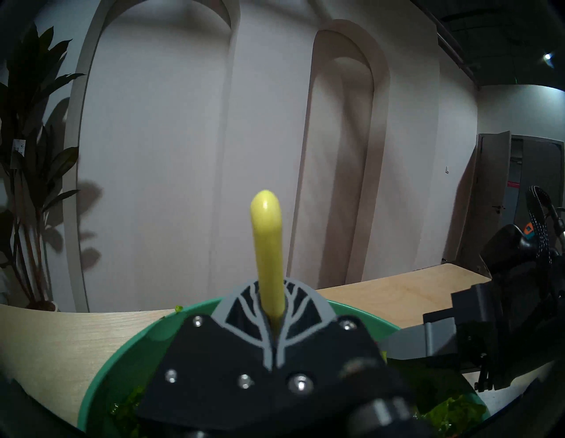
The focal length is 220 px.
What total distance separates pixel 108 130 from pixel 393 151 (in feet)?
6.79

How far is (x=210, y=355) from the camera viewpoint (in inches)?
2.46

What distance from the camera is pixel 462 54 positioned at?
7.586ft

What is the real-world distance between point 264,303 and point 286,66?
1.48 m

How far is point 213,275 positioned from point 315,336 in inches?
54.56

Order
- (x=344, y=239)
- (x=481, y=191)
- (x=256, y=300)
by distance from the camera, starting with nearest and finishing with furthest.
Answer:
1. (x=256, y=300)
2. (x=344, y=239)
3. (x=481, y=191)

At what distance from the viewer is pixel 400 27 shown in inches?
62.41

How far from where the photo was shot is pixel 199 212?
4.414 ft

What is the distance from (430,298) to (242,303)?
463 mm

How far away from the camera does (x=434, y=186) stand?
8.418ft

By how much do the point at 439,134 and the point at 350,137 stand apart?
1.62 metres

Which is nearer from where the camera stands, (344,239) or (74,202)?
(74,202)

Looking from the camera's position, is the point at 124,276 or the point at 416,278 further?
the point at 124,276

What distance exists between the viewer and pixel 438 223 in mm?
2782

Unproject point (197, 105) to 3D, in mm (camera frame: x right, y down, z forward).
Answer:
(-474, -665, 1220)

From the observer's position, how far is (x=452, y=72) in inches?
94.74

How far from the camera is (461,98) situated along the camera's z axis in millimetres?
2595

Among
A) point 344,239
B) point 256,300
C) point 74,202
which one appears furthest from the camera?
point 344,239

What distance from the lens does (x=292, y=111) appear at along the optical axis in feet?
4.26

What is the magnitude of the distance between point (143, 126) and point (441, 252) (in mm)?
3922

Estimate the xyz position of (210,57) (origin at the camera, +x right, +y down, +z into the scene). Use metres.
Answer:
(-0.407, -0.970, 1.187)

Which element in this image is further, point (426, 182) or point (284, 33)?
point (426, 182)

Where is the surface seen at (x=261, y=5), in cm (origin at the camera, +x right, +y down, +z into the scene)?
(-9.3, -126.1, 107.1)
